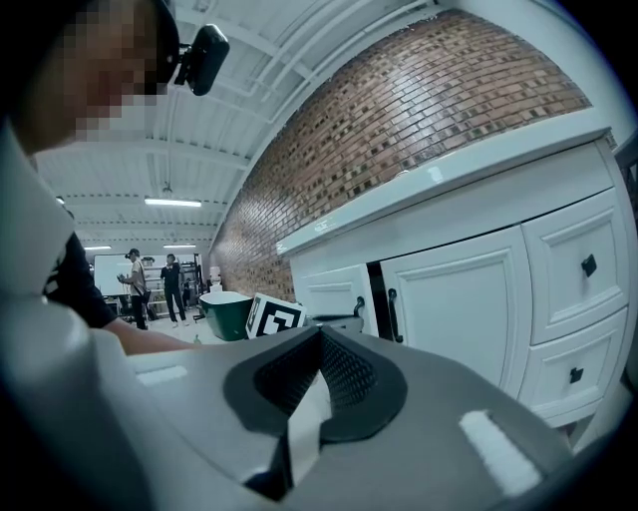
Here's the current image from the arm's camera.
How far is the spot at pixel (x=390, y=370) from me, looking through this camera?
approx. 0.06 metres
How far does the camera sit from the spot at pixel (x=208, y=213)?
approx. 3.60 metres
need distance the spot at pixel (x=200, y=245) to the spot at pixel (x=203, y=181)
approx. 2.69 metres
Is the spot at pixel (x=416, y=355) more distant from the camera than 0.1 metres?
no
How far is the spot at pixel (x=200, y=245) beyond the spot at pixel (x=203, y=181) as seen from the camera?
approx. 1.79 metres
